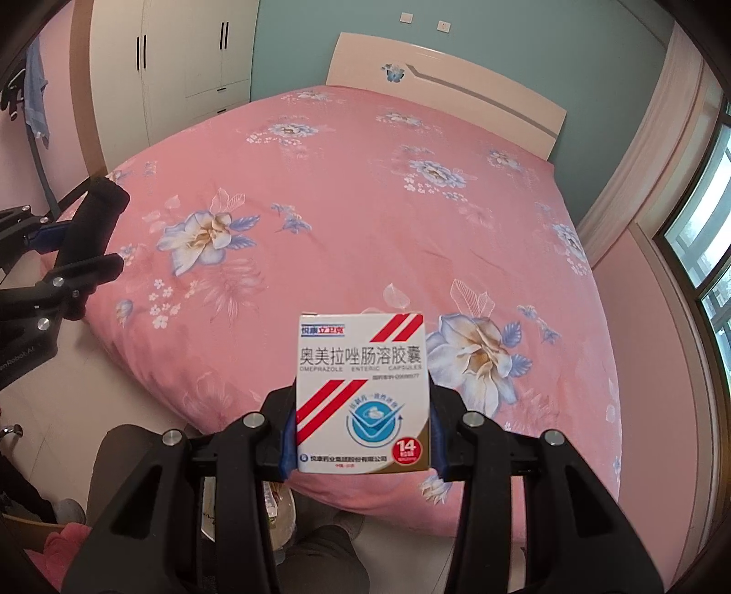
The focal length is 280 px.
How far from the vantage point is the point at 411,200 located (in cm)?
75.4

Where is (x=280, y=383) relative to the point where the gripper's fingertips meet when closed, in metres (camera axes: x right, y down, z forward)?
(-0.119, 0.084, 0.254)

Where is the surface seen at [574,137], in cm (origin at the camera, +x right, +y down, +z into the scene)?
(154.9, -118.3, 134.4)

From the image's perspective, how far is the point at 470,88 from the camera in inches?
56.81

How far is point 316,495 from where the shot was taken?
0.37 metres

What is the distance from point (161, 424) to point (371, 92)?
2.33 m

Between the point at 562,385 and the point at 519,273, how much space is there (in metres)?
0.32

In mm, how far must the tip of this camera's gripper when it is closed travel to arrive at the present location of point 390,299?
392

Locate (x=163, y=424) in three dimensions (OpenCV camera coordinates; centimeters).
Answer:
(-66.9, 42.0, 69.8)

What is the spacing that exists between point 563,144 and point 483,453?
7.591ft

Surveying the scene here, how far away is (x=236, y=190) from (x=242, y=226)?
162 millimetres

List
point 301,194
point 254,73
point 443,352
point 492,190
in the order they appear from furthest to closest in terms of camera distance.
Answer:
point 254,73
point 492,190
point 301,194
point 443,352

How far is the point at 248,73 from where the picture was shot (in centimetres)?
184.9

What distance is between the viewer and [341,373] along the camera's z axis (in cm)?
9.0

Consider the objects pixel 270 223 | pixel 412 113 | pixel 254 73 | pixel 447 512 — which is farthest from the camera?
pixel 254 73

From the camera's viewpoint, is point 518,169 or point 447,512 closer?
point 447,512

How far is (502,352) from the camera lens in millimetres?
487

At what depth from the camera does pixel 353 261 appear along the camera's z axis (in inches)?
22.17

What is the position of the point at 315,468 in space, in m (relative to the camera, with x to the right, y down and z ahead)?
(-0.015, 0.055, 0.080)

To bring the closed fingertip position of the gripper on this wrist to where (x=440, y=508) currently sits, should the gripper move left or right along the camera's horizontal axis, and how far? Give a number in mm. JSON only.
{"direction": "right", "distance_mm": 113}

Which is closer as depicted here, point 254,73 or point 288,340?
point 288,340

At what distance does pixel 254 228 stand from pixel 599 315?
0.98m

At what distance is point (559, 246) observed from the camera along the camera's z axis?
0.81m

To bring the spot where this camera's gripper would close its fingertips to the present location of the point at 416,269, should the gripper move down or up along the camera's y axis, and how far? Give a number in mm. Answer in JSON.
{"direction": "up", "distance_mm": 99}

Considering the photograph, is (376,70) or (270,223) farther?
(376,70)

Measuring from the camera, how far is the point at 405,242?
628 millimetres

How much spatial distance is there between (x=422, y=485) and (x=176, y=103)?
101.76 inches
